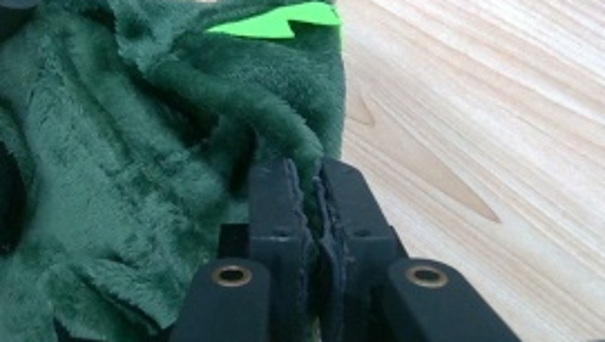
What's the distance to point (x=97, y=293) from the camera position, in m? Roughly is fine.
0.11 m
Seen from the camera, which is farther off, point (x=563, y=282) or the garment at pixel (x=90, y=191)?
Point (x=563, y=282)
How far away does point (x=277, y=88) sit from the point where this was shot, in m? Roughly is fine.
0.12 m
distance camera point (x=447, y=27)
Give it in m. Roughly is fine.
0.27 m
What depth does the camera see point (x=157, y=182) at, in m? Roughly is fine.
0.12 m
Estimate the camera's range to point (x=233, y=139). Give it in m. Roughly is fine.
0.12 m
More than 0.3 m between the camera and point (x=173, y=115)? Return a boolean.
False
